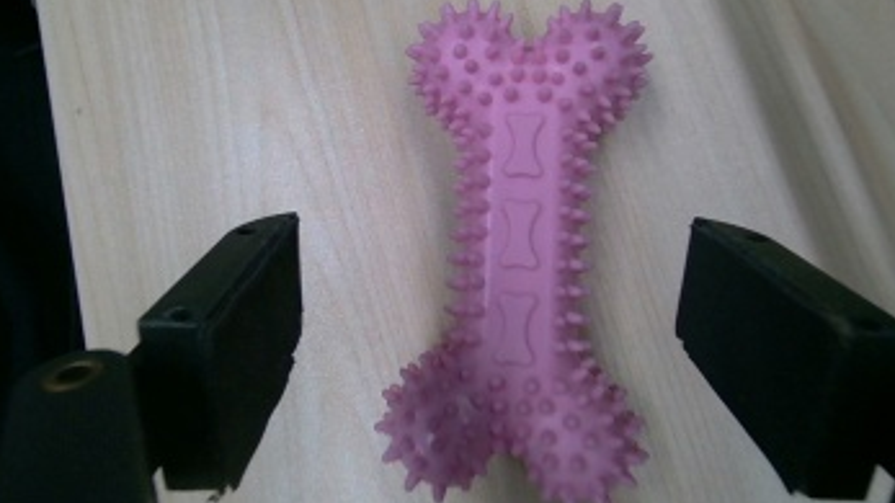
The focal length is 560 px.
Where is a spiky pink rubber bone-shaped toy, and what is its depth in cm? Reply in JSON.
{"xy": [506, 393], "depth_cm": 12.1}
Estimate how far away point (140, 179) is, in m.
0.169
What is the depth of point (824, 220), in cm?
14.3
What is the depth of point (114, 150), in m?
0.171
